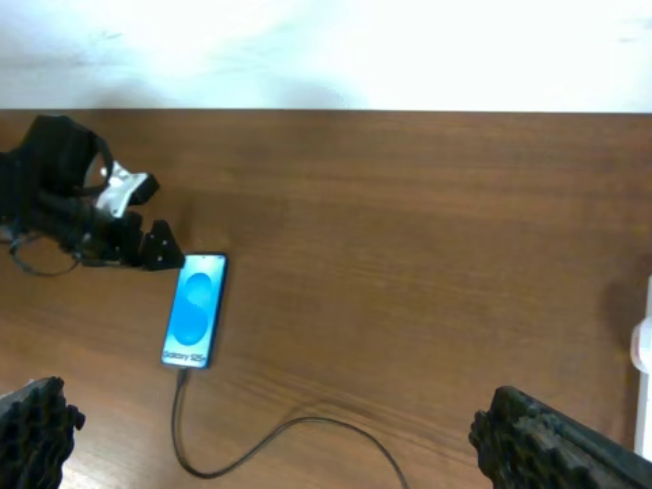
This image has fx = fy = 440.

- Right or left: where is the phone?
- Left.
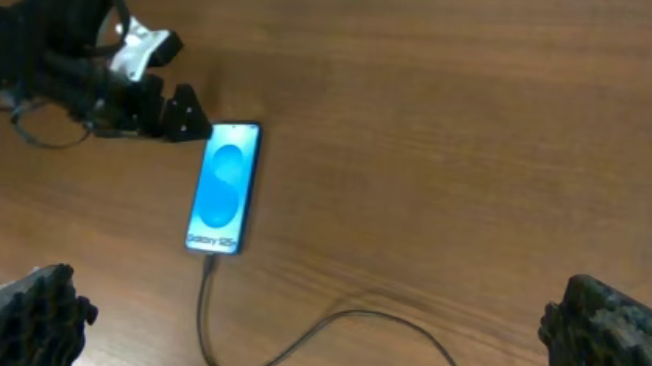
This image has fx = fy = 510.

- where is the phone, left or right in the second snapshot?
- Left.
